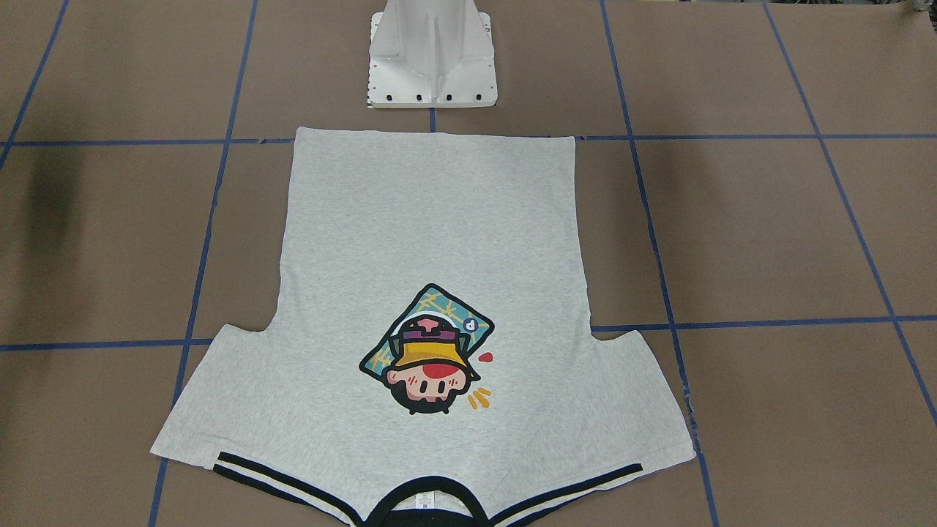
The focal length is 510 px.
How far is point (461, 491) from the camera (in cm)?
72.8
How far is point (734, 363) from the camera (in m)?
0.84
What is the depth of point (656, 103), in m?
1.07
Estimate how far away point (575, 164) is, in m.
0.99
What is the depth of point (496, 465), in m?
0.75
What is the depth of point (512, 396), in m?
0.80
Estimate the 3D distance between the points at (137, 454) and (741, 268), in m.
1.03
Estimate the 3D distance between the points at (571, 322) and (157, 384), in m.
0.66
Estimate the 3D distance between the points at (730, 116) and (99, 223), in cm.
123.6
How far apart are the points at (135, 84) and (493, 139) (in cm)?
73.3
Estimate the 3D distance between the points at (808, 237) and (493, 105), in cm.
65.2
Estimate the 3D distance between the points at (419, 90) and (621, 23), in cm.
51.0
